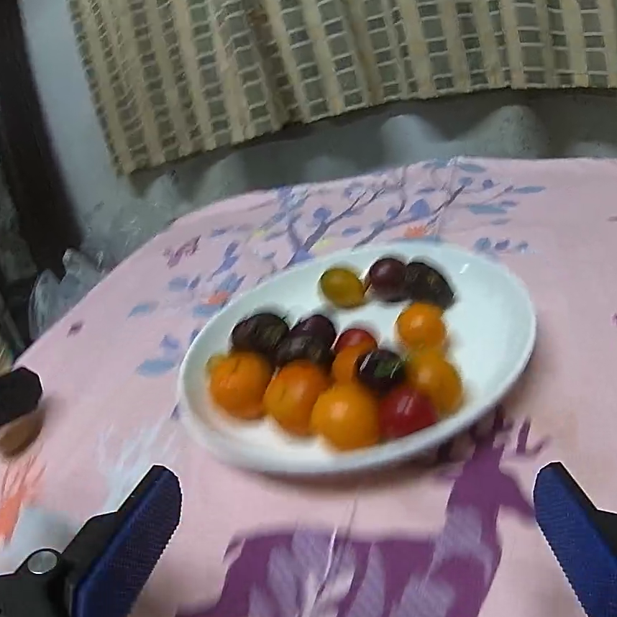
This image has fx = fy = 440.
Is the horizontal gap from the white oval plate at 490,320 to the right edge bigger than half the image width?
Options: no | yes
no

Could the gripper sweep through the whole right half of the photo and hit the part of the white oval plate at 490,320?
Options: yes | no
yes

